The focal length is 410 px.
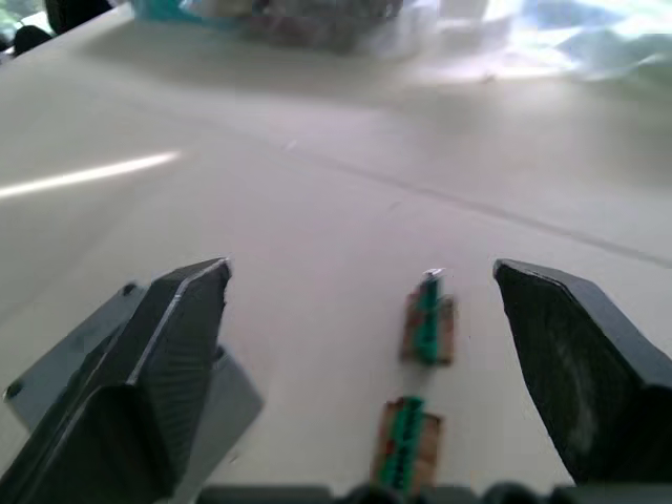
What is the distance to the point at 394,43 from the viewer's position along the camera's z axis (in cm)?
40.7

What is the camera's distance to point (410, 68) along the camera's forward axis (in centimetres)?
38.0

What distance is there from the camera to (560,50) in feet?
1.161

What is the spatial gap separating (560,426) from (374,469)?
4.38 inches

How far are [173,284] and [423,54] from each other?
38.6 cm

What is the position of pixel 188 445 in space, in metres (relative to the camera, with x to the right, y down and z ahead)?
(-0.026, 0.035, 0.073)

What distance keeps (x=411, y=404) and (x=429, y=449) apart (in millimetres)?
21

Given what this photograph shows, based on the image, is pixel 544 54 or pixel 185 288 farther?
pixel 544 54

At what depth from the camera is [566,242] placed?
9.04 inches

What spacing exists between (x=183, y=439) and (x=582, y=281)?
7.7 cm

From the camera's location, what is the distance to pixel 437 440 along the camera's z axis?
16.4 centimetres

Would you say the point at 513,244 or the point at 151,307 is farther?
the point at 513,244

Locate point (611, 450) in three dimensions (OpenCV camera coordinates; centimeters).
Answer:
(4.3, 3.1, 6.2)

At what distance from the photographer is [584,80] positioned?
0.330m

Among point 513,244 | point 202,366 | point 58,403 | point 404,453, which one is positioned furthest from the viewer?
point 513,244

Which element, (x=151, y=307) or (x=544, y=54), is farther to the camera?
(x=544, y=54)

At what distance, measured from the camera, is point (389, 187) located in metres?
0.287

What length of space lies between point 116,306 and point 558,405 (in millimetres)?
168

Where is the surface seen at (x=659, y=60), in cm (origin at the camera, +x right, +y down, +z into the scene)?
(25.5, -14.8, 31.6)

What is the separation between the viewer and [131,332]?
0.213 feet

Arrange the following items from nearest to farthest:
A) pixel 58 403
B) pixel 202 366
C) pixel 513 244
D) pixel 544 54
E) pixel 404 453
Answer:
pixel 58 403 < pixel 202 366 < pixel 404 453 < pixel 513 244 < pixel 544 54

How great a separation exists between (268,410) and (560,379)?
140 millimetres

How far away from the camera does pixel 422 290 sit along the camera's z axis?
0.213m
